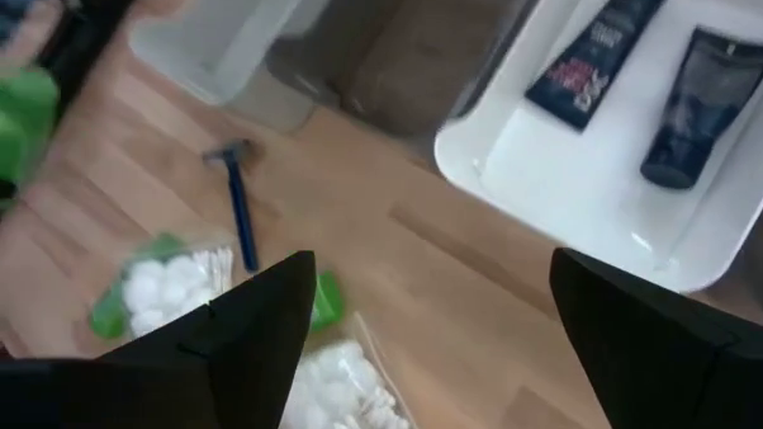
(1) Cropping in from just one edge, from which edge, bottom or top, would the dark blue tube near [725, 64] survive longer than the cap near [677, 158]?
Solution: Bottom
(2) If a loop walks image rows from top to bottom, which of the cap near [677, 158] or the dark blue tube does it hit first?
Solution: The dark blue tube
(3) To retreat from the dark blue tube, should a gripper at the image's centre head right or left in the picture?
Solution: Left
